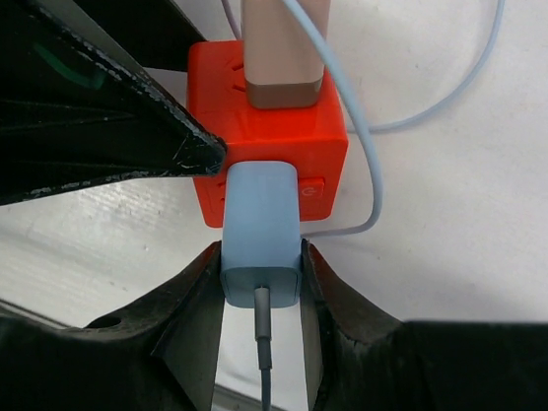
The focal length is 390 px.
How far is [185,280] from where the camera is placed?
10.6 centimetres

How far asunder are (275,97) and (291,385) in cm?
18.0

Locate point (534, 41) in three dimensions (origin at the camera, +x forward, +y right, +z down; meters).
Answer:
(0.213, 0.146, -0.092)

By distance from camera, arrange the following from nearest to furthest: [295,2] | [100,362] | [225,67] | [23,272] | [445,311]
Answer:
1. [100,362]
2. [295,2]
3. [225,67]
4. [23,272]
5. [445,311]

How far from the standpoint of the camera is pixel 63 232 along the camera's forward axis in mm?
212

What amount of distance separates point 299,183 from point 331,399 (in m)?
0.090

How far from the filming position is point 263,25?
114 mm

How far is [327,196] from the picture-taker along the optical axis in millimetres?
159

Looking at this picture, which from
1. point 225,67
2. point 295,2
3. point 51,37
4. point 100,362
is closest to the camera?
point 100,362

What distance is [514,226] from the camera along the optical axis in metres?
0.230

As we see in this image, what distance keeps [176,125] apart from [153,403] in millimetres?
74

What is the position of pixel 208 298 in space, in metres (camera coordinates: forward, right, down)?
(0.116, -0.020, 0.028)

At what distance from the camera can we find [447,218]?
0.226 m

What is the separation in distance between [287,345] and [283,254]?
131 mm

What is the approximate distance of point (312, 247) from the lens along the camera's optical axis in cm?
13.9

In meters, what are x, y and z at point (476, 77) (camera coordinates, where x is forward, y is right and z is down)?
(0.214, 0.113, -0.072)

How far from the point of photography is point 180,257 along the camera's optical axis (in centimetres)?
21.9

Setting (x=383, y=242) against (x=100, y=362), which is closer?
(x=100, y=362)

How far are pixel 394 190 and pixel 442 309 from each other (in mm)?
81

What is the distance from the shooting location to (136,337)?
65mm

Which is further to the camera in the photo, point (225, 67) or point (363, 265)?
point (363, 265)

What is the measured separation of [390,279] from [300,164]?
0.121 m
